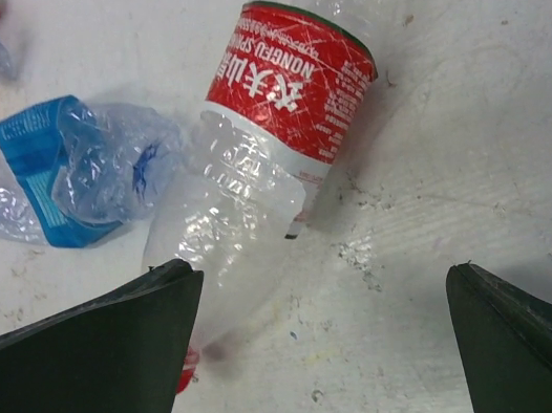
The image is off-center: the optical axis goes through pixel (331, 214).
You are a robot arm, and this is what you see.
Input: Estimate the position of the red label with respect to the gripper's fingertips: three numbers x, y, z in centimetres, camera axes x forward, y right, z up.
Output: (2.6, -1.0, 7.4)
